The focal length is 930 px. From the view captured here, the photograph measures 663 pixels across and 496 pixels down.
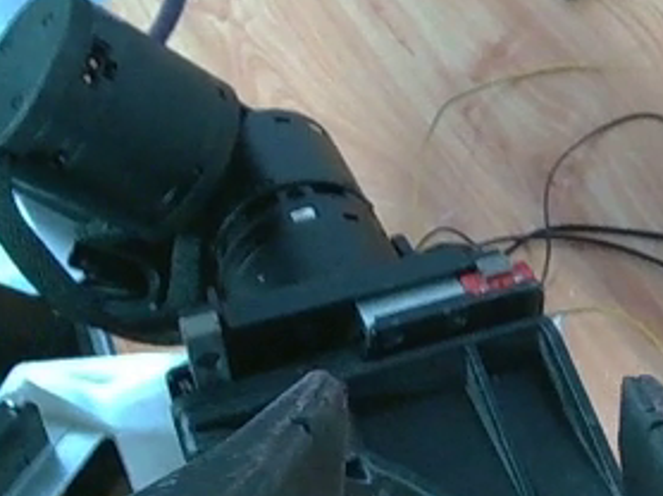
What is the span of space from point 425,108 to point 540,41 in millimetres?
74

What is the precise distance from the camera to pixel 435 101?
519mm

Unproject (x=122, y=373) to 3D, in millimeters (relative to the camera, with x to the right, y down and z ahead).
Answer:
(-53, 33, 251)

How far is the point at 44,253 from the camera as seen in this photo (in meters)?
0.306

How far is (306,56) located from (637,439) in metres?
0.497

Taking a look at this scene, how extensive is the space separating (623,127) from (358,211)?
0.669ft

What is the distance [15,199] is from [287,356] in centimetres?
11.3

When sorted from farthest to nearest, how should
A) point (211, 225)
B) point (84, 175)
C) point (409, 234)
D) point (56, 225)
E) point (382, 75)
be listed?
point (382, 75), point (409, 234), point (56, 225), point (211, 225), point (84, 175)

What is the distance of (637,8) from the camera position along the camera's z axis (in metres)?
0.464

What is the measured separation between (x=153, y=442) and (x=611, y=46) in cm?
32.4

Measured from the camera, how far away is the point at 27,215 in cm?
31.4

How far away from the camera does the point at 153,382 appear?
25.0 cm

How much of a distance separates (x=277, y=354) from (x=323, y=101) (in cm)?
35.0

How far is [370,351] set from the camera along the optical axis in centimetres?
23.6

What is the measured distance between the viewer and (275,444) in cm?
11.2

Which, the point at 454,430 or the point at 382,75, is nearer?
the point at 454,430

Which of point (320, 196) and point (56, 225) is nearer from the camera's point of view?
point (320, 196)

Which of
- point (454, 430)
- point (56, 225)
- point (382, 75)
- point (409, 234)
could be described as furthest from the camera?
point (382, 75)

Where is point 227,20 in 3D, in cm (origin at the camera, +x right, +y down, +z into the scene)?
(-6.9, -15.6, 66.3)

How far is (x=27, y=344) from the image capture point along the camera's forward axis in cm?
57.6

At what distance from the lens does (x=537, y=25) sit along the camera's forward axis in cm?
49.9

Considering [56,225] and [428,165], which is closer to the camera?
[56,225]

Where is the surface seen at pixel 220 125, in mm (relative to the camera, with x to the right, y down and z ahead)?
(-32, -37, 289)
